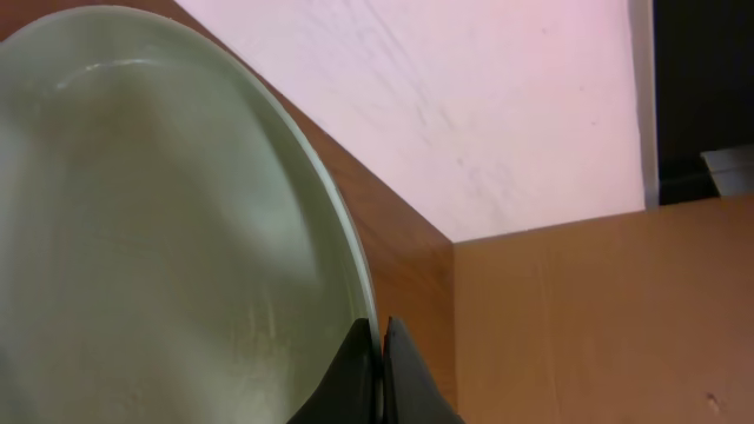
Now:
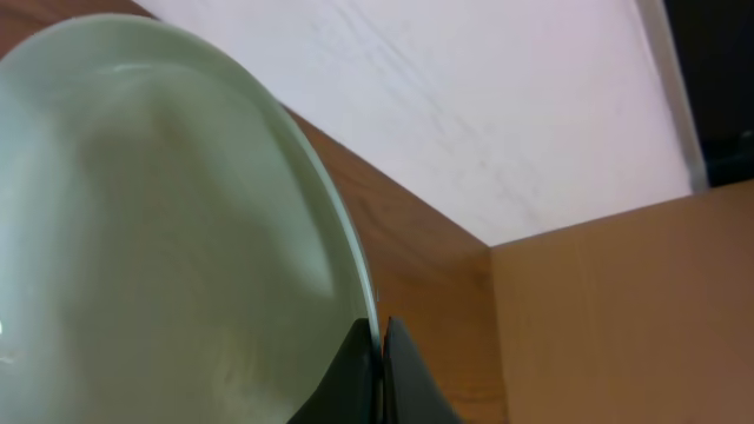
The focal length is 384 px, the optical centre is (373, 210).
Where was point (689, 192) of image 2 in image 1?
[643, 207]
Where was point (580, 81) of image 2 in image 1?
[565, 90]
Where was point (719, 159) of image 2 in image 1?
[669, 179]
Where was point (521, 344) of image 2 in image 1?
[475, 340]
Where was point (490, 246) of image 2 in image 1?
[454, 242]
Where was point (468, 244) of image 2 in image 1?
[433, 239]
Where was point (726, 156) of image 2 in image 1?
[678, 176]
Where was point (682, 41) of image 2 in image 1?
[661, 63]
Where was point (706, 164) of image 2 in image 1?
[659, 183]
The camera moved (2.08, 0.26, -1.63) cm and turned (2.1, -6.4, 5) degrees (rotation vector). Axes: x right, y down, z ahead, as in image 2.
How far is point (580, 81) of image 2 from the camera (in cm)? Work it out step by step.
Same point in image 1: (565, 90)
Lens distortion: small
Without the rotation = (565, 90) rotated by (-2.1, 6.4, -5) degrees = (608, 79)
Shift in x = 608 - 580 = 28 px
Pixels from centre = 608 - 373 = 235 px
Depth = (focal length × move right - pixels from centre × move ahead) / shift = (384 × 2.08 - 235 × (-1.63)) / 28 = (798.72 - (-383.05)) / 28 = 1181.77 / 28 = 42.2 cm
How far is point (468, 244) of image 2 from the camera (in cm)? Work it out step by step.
Same point in image 1: (433, 239)
Lens distortion: small
Without the rotation = (433, 239) rotated by (-2.1, 6.4, -5) degrees = (481, 247)
Shift in x = 481 - 468 = 13 px
Pixels from centre = 481 - 373 = 108 px
Depth = (focal length × move right - pixels from centre × move ahead) / shift = (384 × 2.08 - 108 × (-1.63)) / 13 = (798.72 - (-176.04)) / 13 = 974.76 / 13 = 75.0 cm
